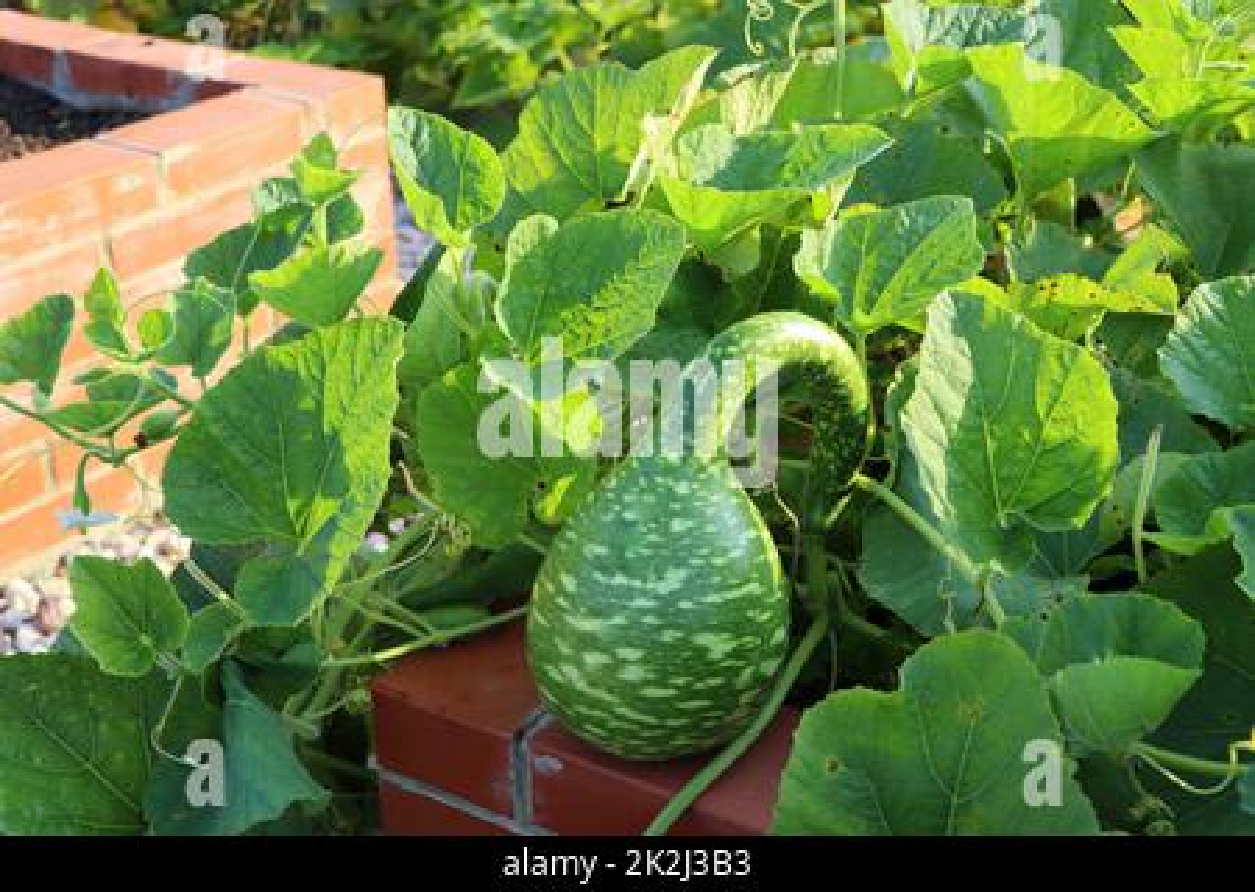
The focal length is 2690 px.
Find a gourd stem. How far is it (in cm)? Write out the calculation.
Pixel: (746, 734)
Edge pixels: (656, 834), (826, 617)
Size in the image = √((826 − 656)² + (834 − 617)²) = 276 px
Physical size ≈ 17.2 cm
Distance = focal length × physical size ÷ size in the image = 2690 × 17.2 ÷ 276 = 167.6 cm
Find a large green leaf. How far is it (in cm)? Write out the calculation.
Pixel: (932, 751)
Edge pixels: (782, 781), (1058, 728)
Size in the image = √((1058 − 782)² + (781 − 728)²) = 281 px
Physical size ≈ 16.1 cm
Distance = focal length × physical size ÷ size in the image = 2690 × 16.1 ÷ 281 = 154.1 cm
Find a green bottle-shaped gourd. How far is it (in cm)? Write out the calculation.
Pixel: (690, 564)
Edge pixels: (595, 742), (818, 324)
Size in the image = √((818 − 595)² + (742 − 324)²) = 474 px
Physical size ≈ 29.3 cm
Distance = focal length × physical size ÷ size in the image = 2690 × 29.3 ÷ 474 = 166.3 cm
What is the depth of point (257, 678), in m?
1.816
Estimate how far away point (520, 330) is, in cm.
171.8
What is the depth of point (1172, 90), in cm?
192.8
